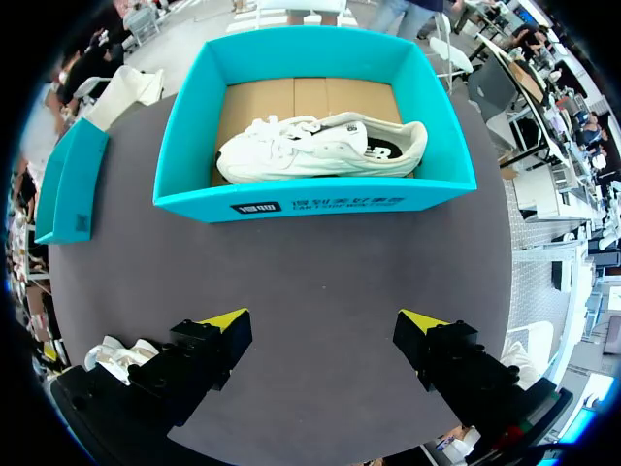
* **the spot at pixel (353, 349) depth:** 304 millimetres
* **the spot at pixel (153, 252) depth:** 278 millimetres
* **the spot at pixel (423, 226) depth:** 331 millimetres
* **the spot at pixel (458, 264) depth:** 335 millimetres
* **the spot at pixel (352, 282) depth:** 312 millimetres
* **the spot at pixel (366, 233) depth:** 319 millimetres
